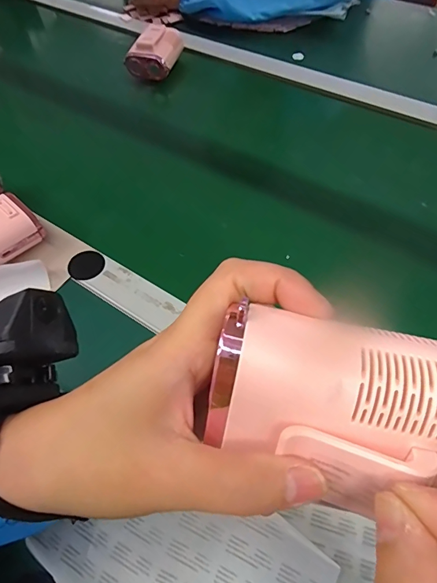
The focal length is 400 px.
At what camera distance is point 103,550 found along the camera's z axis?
26.2cm

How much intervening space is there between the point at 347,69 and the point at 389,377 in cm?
70.5

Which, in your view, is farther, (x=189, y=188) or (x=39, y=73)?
(x=39, y=73)

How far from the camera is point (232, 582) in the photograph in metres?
0.24

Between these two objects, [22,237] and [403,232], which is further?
[403,232]

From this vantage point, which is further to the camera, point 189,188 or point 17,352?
point 189,188

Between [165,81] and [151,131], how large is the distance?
0.370 ft

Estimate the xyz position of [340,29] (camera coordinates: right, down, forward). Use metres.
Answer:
(0.224, -0.481, 0.732)

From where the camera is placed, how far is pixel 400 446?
11.8cm

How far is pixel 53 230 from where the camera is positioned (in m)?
0.44

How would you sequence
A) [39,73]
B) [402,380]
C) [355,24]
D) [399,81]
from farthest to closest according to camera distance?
1. [39,73]
2. [355,24]
3. [399,81]
4. [402,380]

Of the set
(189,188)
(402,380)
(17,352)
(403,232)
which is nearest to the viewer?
(402,380)

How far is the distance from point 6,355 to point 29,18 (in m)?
1.15

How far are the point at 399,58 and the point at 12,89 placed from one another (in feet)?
3.12

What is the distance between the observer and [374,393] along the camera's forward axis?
115mm

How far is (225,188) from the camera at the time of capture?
1.723 ft

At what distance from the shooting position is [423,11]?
0.72 m

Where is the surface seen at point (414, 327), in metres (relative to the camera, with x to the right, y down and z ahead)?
(0.272, 0.050, 0.554)

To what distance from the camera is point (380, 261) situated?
0.57m

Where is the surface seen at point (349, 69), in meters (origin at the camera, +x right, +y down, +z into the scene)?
(0.221, -0.375, 0.675)

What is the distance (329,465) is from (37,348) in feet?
0.37

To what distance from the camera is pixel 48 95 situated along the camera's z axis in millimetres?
1143

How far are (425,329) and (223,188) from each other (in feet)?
1.10
